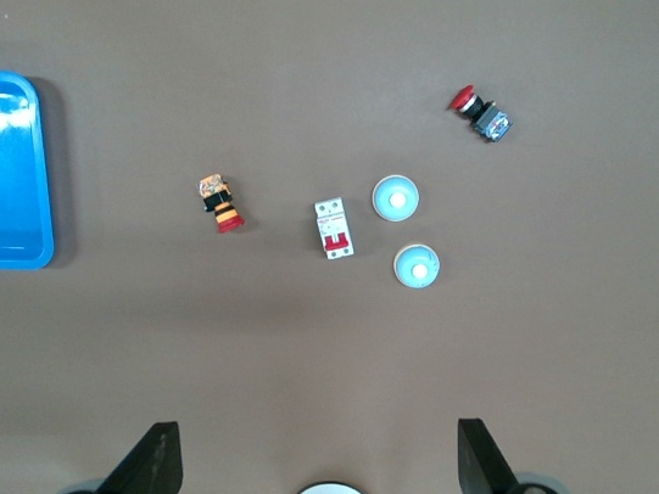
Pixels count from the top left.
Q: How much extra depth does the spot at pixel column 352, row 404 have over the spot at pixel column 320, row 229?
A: approx. 114 mm
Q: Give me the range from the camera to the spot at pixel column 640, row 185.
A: approx. 646 mm
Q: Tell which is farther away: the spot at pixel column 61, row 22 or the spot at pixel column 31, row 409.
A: the spot at pixel column 31, row 409
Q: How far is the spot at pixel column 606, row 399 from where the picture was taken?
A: approx. 711 mm
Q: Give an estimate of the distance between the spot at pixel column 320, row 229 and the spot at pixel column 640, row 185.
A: approx. 456 mm
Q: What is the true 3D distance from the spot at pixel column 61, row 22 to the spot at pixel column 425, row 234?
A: approx. 568 mm
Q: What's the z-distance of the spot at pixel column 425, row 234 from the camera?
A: approx. 675 mm
